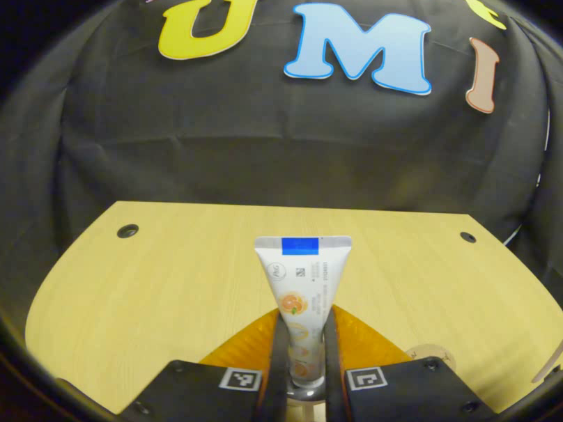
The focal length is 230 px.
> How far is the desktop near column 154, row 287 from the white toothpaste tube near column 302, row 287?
31.2 centimetres
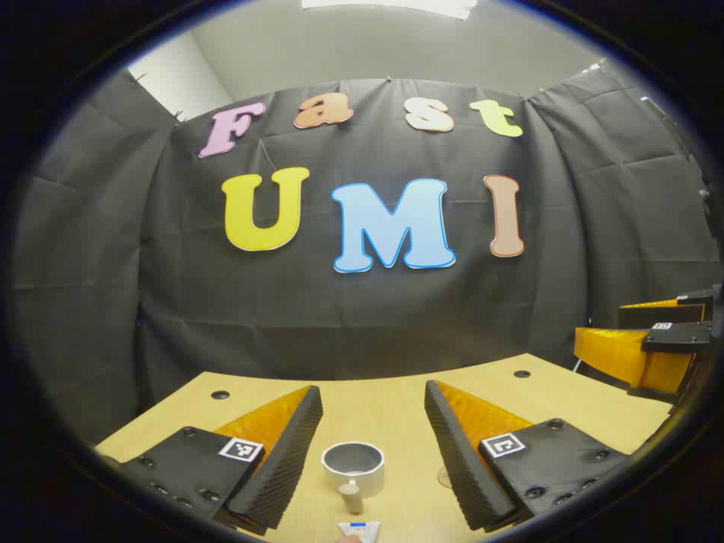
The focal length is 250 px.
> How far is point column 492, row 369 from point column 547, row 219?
58.3 centimetres
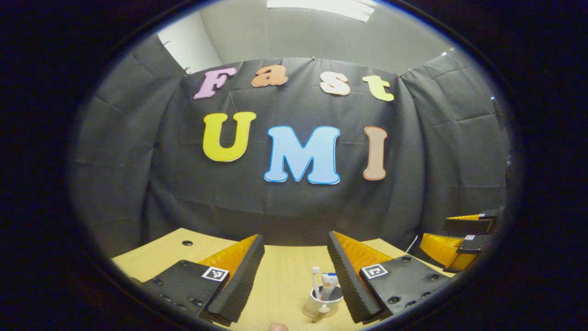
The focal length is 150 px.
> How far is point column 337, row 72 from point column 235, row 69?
65.4 centimetres
